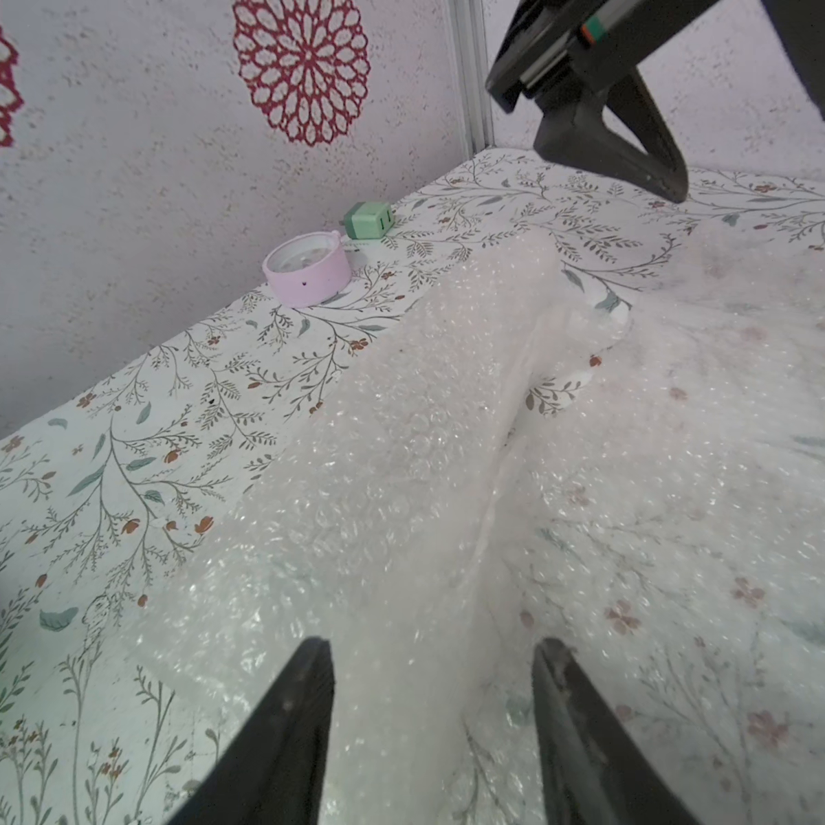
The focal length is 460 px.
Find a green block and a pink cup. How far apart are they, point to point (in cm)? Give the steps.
Green block: pixel (370, 218), depth ≈ 52.4 cm
Pink cup: pixel (306, 267), depth ≈ 47.1 cm
Offset across the image ≈ 8.8 cm
Depth offset = 52.4 − 47.1 = 5.3 cm
Total distance = √(offset across the image² + depth offset²) = √(8.8² + 5.3²) = 10.3 cm
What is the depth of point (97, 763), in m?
0.213
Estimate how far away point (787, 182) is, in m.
0.432
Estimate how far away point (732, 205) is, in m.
0.424
